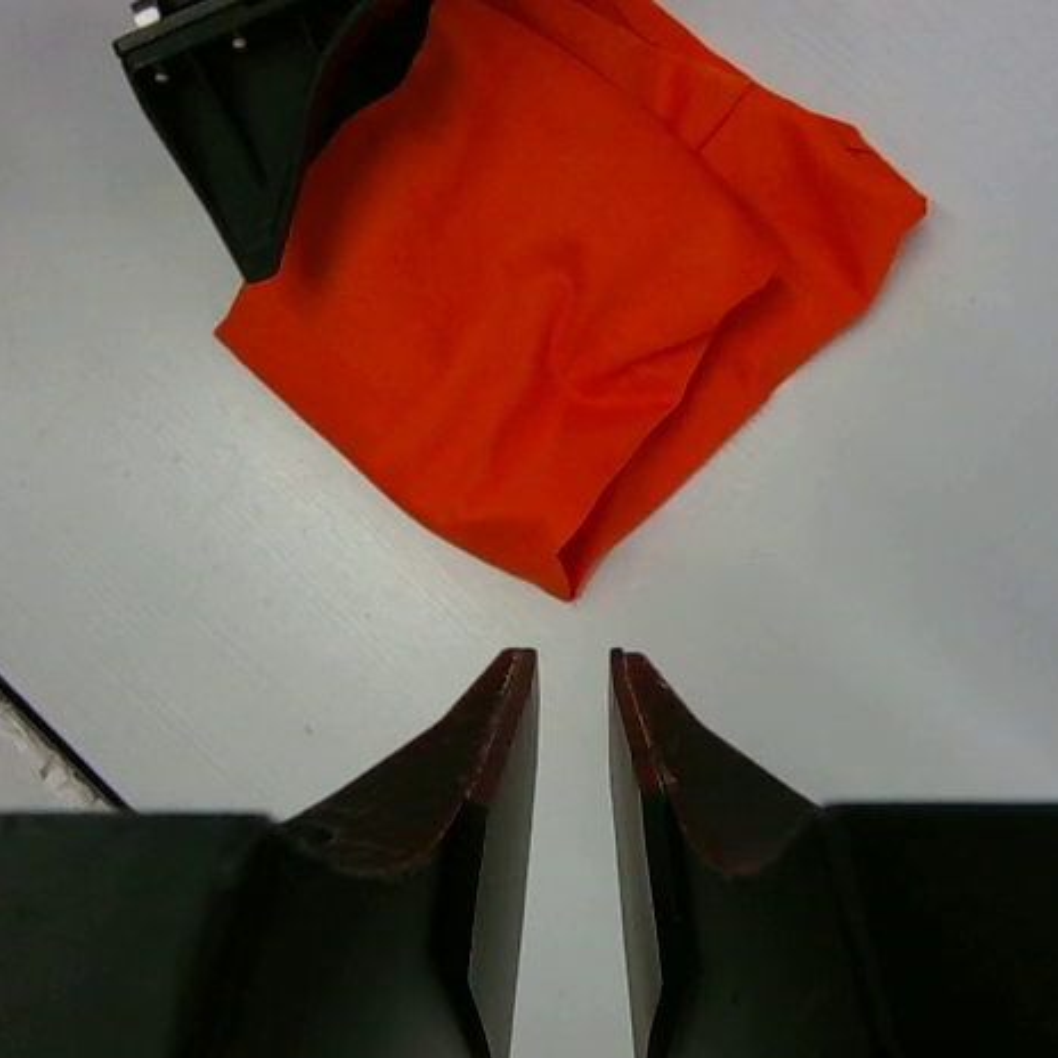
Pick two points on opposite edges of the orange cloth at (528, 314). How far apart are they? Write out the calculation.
True span ≈ 22.5 cm
Endpoints: (391, 496), (722, 60)
Span in pixels = √((722 - 391)² + (496 - 60)²) = 547 px
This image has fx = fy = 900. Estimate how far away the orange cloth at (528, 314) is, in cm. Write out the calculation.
Distance from the camera = focal length × true span / span in pixels = 900 × 22.5 / 547 = 37.0 cm
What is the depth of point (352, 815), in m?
0.08
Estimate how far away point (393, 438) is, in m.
0.37
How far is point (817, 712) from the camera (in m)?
0.38
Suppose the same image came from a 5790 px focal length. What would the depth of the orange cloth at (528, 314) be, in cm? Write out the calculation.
Distance from the camera = focal length × true span / span in pixels = 5790 × 22.5 / 547 = 238.2 cm
